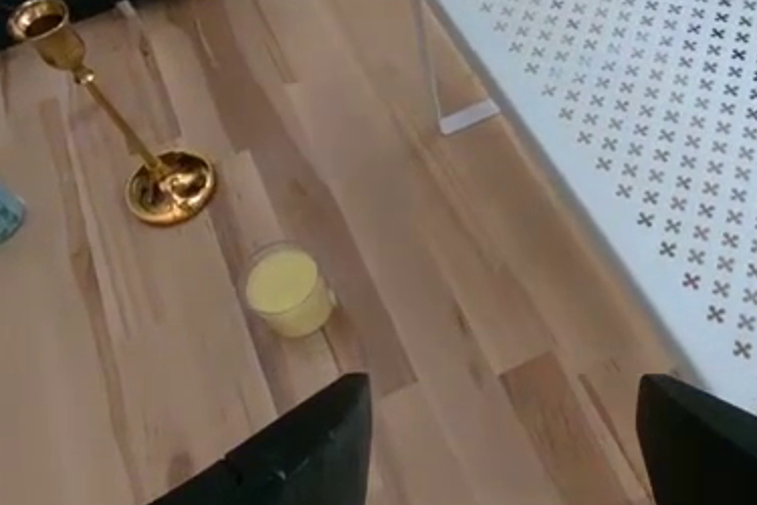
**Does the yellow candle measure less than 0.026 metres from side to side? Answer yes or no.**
No

